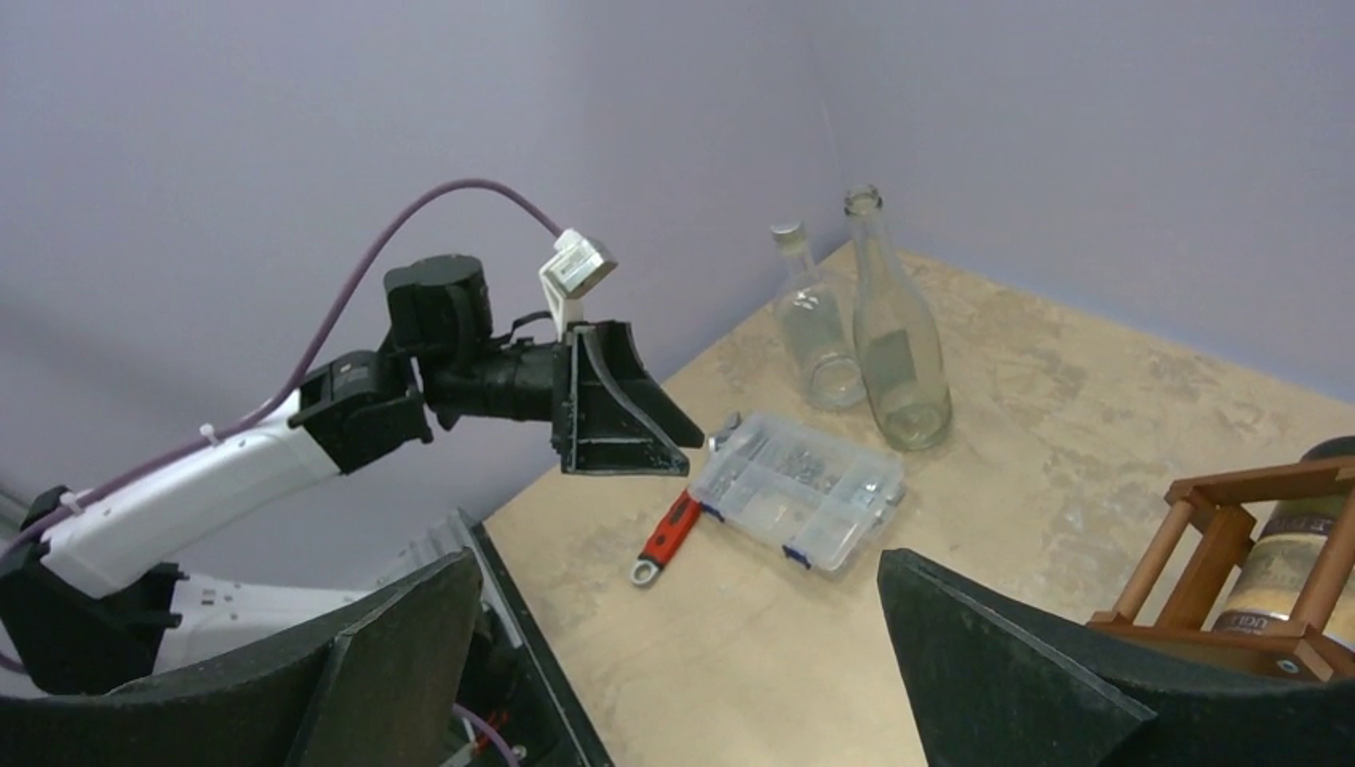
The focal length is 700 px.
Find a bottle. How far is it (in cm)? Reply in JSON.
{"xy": [895, 336], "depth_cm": 65.6}
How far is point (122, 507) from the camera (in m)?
0.459
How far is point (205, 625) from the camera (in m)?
0.510
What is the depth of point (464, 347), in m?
0.483
